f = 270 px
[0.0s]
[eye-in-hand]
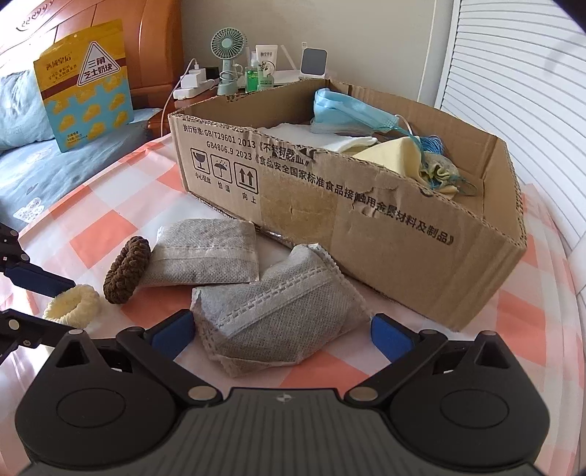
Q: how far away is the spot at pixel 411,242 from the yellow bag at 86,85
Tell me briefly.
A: It comes to 762 mm.
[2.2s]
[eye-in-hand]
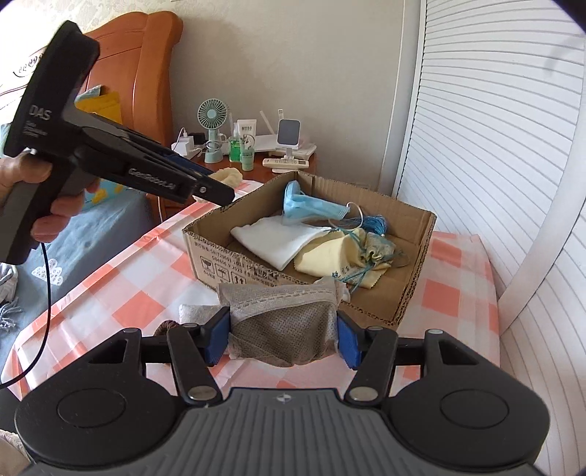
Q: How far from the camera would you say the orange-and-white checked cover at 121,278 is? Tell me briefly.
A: Maybe 346 mm.
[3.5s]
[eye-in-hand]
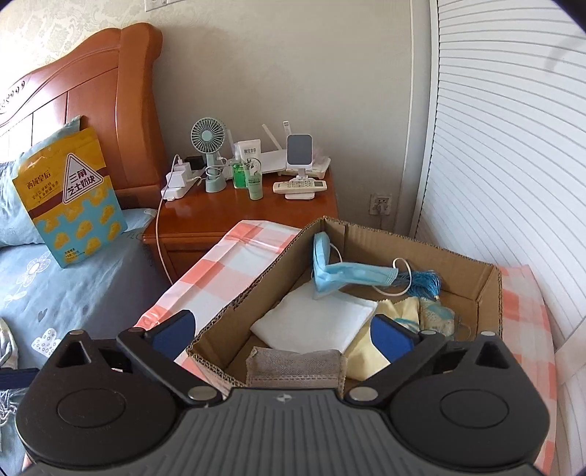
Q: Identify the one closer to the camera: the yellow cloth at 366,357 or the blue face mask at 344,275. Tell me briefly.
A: Looks like the yellow cloth.
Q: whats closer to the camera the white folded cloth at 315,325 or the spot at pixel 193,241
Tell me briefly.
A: That would be the white folded cloth at 315,325.
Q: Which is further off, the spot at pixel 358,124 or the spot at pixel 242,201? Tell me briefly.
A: The spot at pixel 358,124 is farther.
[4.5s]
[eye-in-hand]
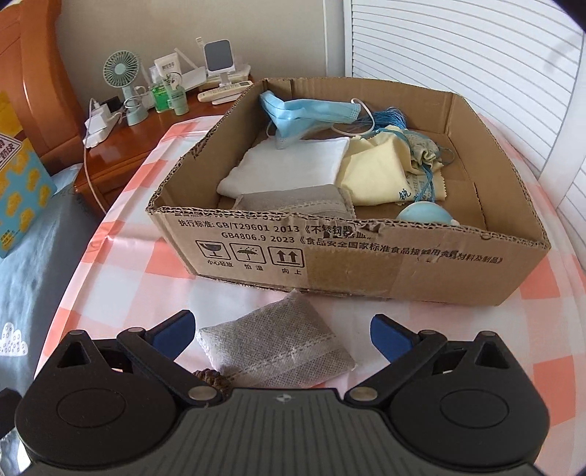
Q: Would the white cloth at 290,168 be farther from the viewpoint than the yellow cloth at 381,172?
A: yes
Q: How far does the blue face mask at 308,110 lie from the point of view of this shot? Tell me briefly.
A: It's about 245 mm away.
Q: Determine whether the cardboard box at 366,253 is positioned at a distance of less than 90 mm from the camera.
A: no
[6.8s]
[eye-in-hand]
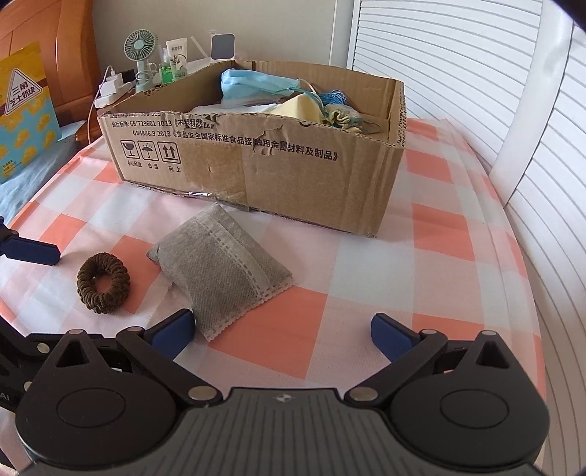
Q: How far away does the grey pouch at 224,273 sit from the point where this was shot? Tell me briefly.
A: Around 159 mm.
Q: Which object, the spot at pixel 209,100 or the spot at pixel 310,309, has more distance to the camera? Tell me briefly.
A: Probably the spot at pixel 209,100.
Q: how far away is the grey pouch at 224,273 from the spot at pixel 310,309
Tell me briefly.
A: About 56 mm apart.
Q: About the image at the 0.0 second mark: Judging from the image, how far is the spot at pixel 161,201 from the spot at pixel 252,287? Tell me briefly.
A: Around 149 mm, point to point.
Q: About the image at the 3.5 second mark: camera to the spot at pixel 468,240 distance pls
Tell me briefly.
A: Estimated at 569 mm.
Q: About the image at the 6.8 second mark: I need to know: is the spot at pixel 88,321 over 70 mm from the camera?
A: yes
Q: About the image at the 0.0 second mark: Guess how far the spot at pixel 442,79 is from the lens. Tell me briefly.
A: Somewhere near 650 mm.
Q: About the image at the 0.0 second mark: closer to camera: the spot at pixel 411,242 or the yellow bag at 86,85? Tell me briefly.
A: The spot at pixel 411,242 is nearer the lens.
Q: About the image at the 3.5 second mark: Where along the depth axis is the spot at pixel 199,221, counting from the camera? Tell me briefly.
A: Roughly 639 mm from the viewpoint.
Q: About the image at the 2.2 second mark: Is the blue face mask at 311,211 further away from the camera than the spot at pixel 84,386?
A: yes
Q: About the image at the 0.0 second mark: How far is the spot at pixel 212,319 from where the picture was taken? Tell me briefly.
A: Depth: 137 mm.
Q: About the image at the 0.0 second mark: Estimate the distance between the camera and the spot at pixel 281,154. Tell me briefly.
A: Somewhere near 146 mm.
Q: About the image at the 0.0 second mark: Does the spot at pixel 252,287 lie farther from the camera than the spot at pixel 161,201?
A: no
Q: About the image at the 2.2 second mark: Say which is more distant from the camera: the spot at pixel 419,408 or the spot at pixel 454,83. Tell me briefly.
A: I think the spot at pixel 454,83.
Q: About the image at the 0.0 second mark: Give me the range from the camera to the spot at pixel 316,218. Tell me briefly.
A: Maybe 158 mm.
